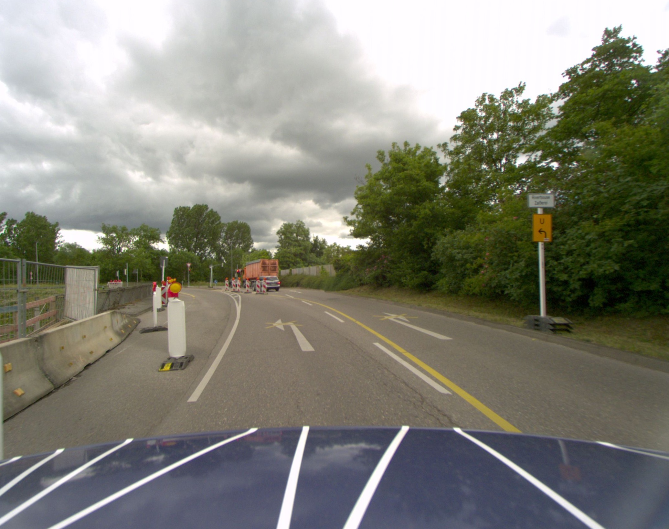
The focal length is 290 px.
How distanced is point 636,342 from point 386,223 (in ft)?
40.0

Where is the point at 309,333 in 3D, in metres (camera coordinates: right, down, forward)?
(-0.78, 2.05, 8.61)

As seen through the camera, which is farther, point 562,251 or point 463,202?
point 463,202

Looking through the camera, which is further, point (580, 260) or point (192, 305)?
point (192, 305)

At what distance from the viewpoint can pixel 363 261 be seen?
878 inches

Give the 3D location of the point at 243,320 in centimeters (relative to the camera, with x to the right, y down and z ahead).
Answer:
(-370, 224, 1141)

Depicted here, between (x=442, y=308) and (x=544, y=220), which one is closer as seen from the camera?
(x=544, y=220)

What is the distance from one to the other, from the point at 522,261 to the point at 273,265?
32.4 metres

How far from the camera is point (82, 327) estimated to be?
5.51 metres

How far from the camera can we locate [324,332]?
8729 millimetres

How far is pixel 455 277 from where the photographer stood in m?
12.6

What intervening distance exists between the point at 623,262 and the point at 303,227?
202ft

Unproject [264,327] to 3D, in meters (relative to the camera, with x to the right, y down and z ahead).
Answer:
(-2.39, 2.12, 9.65)

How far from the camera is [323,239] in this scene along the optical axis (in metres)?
71.6

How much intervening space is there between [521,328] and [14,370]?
32.8ft

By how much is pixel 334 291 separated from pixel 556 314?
58.2 feet

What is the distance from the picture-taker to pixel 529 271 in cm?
772

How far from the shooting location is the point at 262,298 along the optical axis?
21053mm

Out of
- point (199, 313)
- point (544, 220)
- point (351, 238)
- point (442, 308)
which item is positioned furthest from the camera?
point (351, 238)

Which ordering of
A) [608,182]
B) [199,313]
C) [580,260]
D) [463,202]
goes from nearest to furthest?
[580,260], [608,182], [199,313], [463,202]

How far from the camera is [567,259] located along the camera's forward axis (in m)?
8.01

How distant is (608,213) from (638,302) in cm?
204

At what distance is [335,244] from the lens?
102ft
